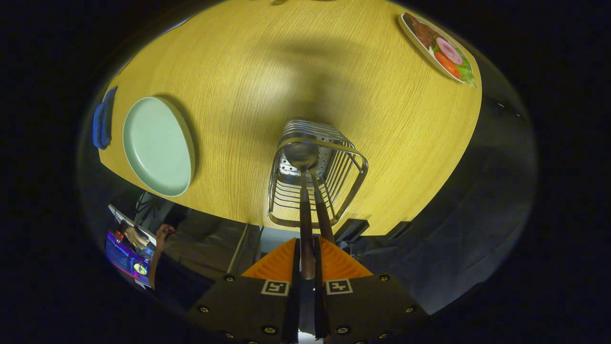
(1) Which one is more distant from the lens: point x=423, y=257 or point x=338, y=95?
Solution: Point x=423, y=257 is deeper.
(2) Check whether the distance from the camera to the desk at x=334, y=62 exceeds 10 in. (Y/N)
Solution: N
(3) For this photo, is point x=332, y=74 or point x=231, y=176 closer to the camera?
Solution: Should be point x=332, y=74.
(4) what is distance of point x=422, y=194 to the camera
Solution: Close to 11.7 in.
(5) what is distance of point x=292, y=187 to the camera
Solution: Around 10.0 in.
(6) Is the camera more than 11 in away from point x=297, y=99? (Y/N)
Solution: N
